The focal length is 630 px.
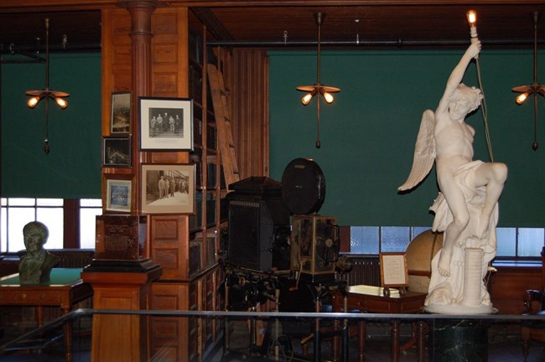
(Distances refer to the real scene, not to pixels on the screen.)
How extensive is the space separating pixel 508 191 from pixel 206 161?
374 centimetres

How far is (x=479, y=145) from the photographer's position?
25.7ft

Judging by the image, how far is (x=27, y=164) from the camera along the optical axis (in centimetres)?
816

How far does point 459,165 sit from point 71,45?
4794mm

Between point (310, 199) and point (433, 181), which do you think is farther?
point (433, 181)

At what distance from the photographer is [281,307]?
5.88m

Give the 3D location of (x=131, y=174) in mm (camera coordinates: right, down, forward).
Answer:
(-1272, -57, 5680)

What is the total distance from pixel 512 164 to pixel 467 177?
3018 mm

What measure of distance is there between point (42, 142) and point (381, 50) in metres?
4.51

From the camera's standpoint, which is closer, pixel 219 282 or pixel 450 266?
pixel 450 266

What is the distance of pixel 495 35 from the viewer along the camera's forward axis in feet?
24.5

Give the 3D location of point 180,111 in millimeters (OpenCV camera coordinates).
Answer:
(-847, -638, 5824)

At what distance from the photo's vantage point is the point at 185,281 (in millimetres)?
5836

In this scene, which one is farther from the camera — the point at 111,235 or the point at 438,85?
the point at 438,85

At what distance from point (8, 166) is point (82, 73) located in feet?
5.07

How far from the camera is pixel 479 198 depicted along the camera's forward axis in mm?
5211

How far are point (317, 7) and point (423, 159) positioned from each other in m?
1.84

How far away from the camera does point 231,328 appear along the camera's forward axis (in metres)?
4.02

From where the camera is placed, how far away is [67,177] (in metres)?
8.09

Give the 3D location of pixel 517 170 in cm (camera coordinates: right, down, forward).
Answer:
(303, -13, 779)

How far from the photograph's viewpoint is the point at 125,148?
18.7 ft
